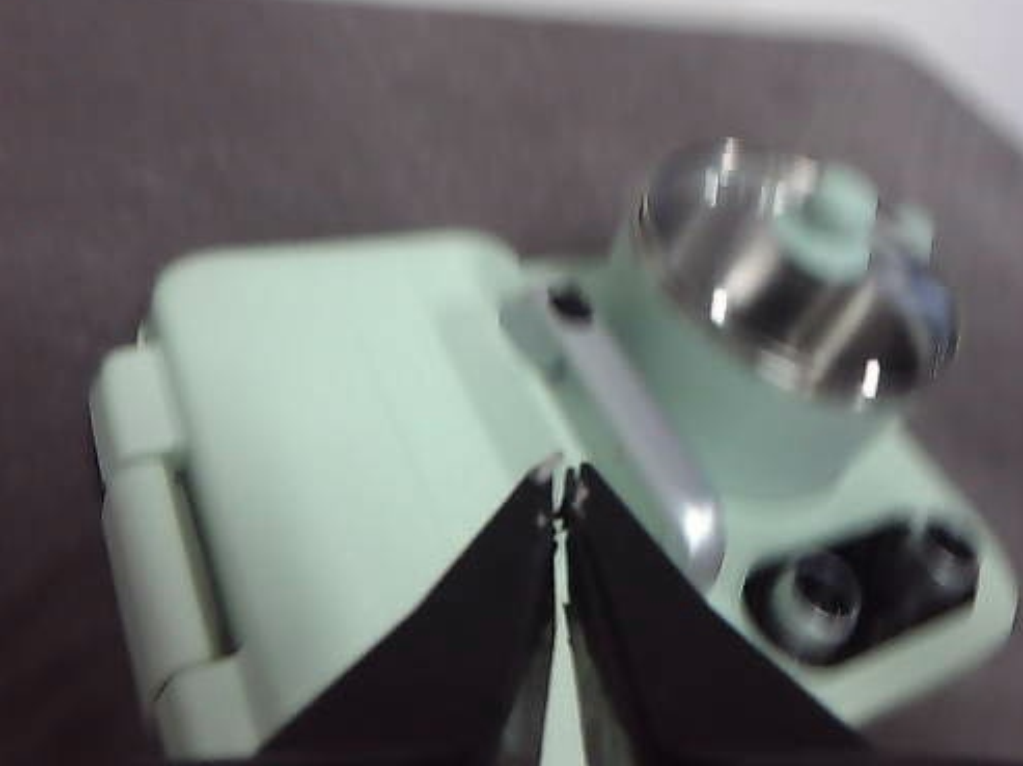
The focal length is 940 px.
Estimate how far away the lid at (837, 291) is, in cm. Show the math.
Actual size ~ 15.3 cm
Endpoints: (654, 175), (947, 360)
Size in the image = sqrt((947 - 654)**2 + (360 - 175)**2) = 347 px
Depth = focal length * actual size / size in the image = 940 * 15.3 / 347 = 41.4 cm
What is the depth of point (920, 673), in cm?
39.4
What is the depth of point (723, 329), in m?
0.370
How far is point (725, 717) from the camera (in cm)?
7.0
